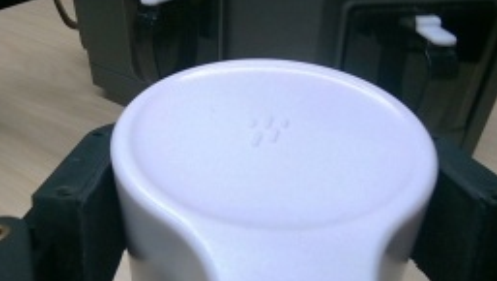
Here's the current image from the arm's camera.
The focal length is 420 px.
* **camera range to the bottle at <275, 181>:** 0.074m
* **the point at <67, 111> z distance from camera:** 0.427m
* **the point at <113, 155> z-depth:** 0.077m
